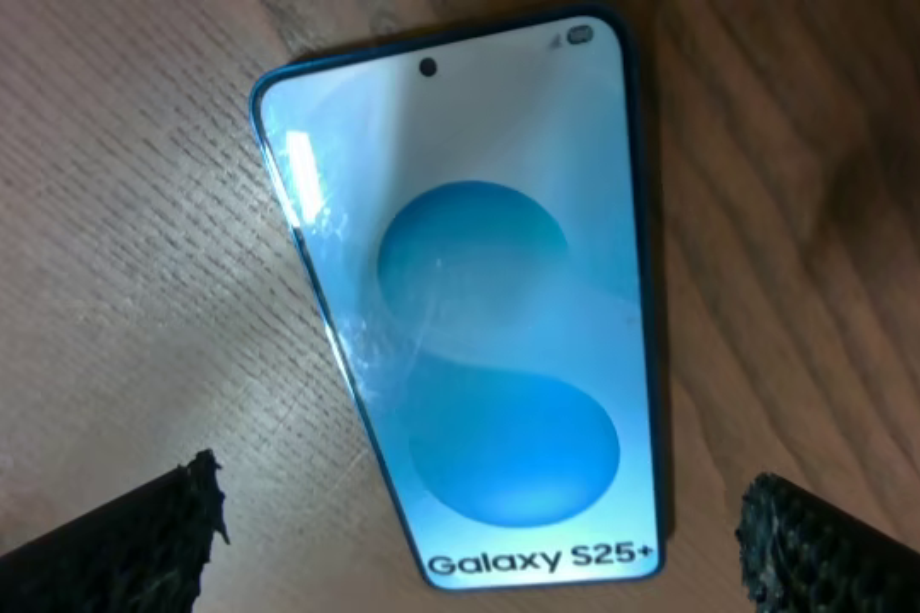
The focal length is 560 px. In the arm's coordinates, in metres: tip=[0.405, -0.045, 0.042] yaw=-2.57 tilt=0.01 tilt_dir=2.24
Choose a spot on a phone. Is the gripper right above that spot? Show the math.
Phone: at (448, 142)
Where the gripper would land: (478, 359)
Gap right in the image ≈ -0.006 m
Gap up in the image ≈ 0.053 m
Image right, in the arm's axes = (cos(yaw), sin(yaw)) = (cos(-2.57), sin(-2.57)) = (-0.841, -0.541)
Image up, in the arm's axes = (-sin(yaw), cos(yaw)) = (0.541, -0.841)
Move = gap right × image right + gap up × image up = -0.006 × (-0.841, -0.541) + 0.053 × (0.541, -0.841) = (0.034, -0.041) m
Target = tip + move = (0.405, -0.045) + (0.034, -0.041) = (0.439, -0.086) m
Distance to move = √(0.034² + (-0.041)²) = 0.053 m
Lined up (within 0.02 m)? 0.053 ≥ 0.02, so no
